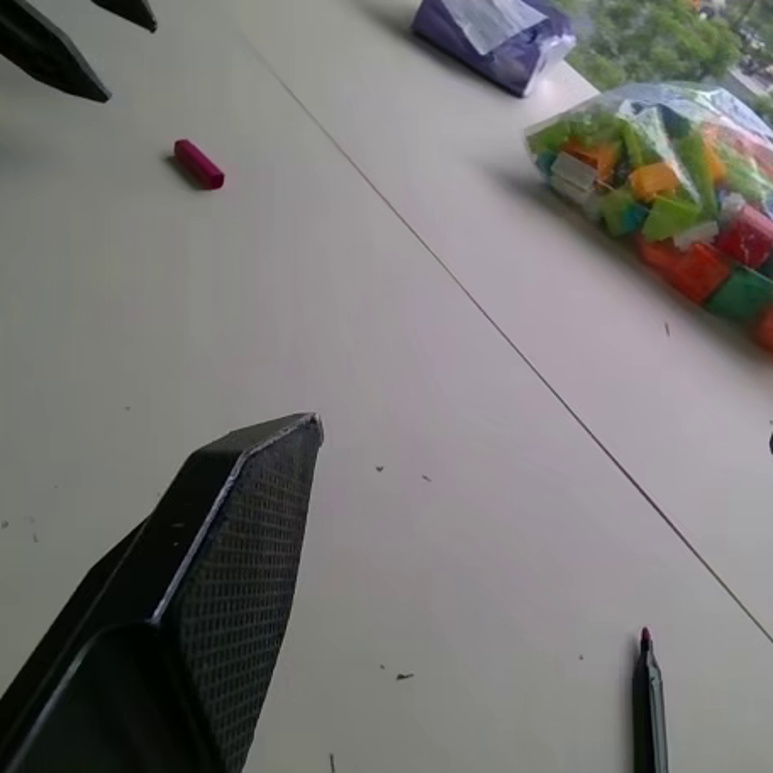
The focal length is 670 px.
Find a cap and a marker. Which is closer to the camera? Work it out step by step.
Cap: pixel (200, 161), depth ≈ 31.7 cm
Marker: pixel (650, 729), depth ≈ 22.3 cm
Depths: 22.3 < 31.7
Answer: marker
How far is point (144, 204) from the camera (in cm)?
29.3
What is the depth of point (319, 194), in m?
0.354
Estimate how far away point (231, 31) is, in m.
0.438
